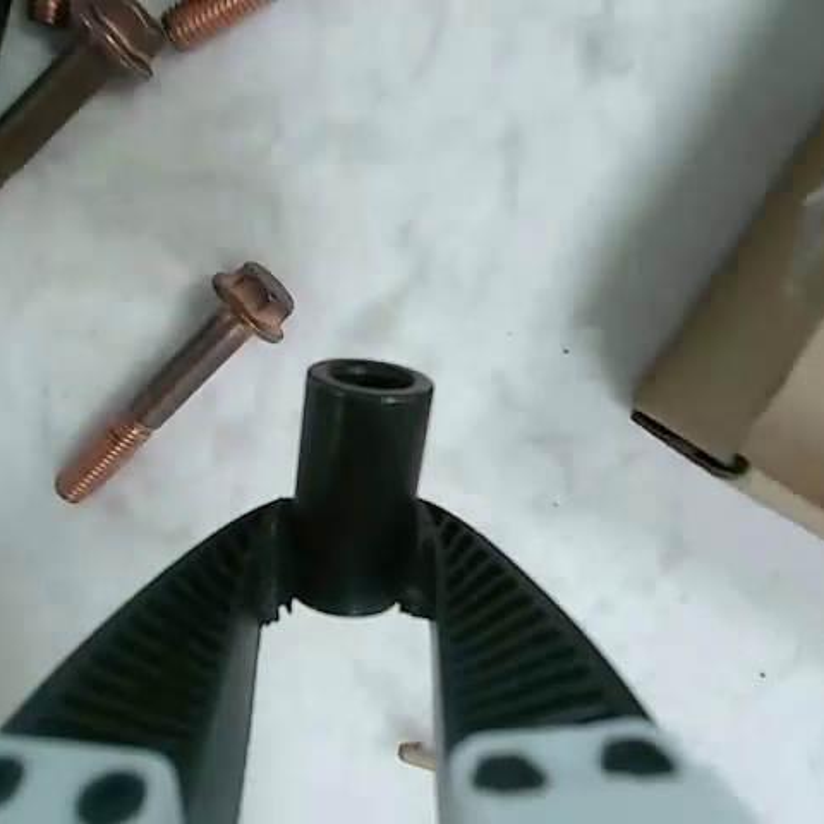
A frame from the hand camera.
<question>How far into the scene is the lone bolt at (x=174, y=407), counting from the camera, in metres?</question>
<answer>0.176</answer>
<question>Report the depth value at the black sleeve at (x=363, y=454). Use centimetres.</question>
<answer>11.0</answer>
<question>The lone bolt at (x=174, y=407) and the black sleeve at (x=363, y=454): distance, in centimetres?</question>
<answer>8.0</answer>
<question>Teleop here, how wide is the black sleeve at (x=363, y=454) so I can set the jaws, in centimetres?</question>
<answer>1.8</answer>
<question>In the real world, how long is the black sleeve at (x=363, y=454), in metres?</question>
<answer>0.040</answer>
